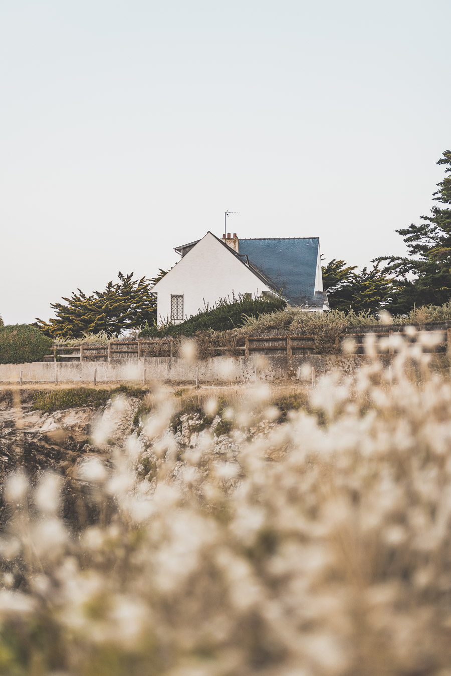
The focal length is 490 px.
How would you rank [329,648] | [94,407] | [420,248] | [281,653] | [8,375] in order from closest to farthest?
[329,648] → [281,653] → [94,407] → [8,375] → [420,248]

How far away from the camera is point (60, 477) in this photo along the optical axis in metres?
13.2

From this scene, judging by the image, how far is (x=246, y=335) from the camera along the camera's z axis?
19.2m

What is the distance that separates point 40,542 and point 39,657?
1456mm

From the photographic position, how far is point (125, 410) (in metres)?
15.4

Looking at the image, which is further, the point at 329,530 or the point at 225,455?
the point at 225,455

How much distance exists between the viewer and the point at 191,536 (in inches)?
120

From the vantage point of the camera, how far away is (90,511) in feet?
42.0

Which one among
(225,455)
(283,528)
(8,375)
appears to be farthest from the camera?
(8,375)

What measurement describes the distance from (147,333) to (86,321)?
50.9 ft

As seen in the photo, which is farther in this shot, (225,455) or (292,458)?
(225,455)

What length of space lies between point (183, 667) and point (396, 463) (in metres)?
2.97

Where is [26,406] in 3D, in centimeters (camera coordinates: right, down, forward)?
(-702, 241, 1734)

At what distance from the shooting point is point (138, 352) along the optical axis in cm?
2133

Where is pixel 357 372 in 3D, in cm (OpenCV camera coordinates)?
(447, 118, 1672)

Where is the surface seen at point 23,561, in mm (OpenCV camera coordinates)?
(-4706, 5196, 11461)

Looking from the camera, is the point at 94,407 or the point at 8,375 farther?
the point at 8,375

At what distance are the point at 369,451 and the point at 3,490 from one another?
11745 millimetres

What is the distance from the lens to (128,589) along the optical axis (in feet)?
11.4

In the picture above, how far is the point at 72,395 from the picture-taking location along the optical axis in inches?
664

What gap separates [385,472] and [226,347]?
51.1 feet

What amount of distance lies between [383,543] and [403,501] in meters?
0.58

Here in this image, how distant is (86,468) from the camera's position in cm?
1339
